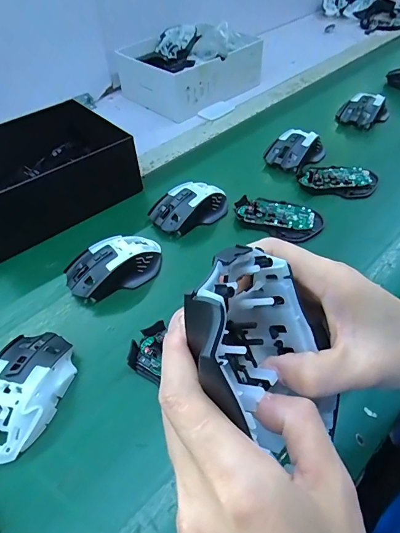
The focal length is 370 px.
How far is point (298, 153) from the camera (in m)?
0.57
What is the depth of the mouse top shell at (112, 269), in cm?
43.5
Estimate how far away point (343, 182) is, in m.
0.54
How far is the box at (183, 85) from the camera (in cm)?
77.5
